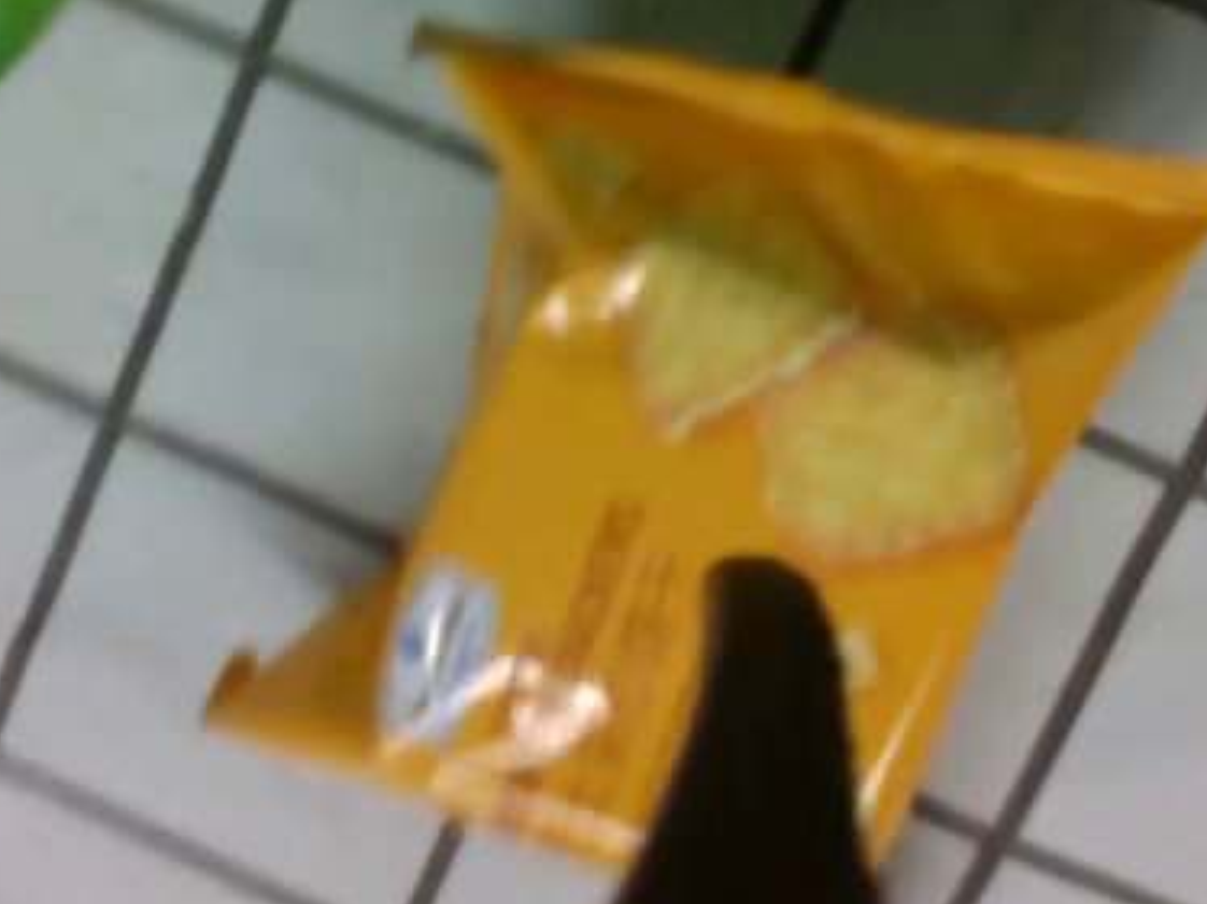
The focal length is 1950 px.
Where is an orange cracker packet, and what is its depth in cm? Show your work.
Pixel: (808, 330)
Edge pixels: (588, 855), (845, 104)
Size in the image = √((845 − 588)² + (855 − 104)²) = 794 px
Real size ≈ 6.8 cm
Distance = focal length × real size ÷ size in the image = 1950 × 6.8 ÷ 794 = 16.7 cm
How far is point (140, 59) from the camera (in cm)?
18.8
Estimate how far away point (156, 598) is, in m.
0.196
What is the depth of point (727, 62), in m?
0.179
